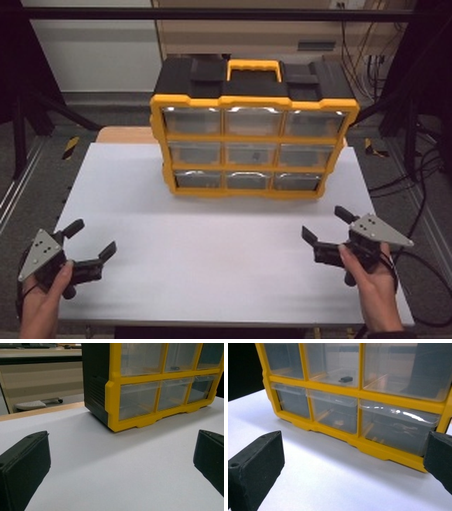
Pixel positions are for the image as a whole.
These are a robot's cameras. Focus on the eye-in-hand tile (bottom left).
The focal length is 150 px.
point (222, 400) camera range (meters) = 0.577
nearer of the organizer at (153, 388) and point (168, 397) = organizer at (153, 388)
point (107, 369) vs point (46, 356) nearer camera = point (107, 369)
further back: point (28, 386) or point (69, 390) = point (69, 390)
viewer distance to point (145, 401) (meters) = 0.358
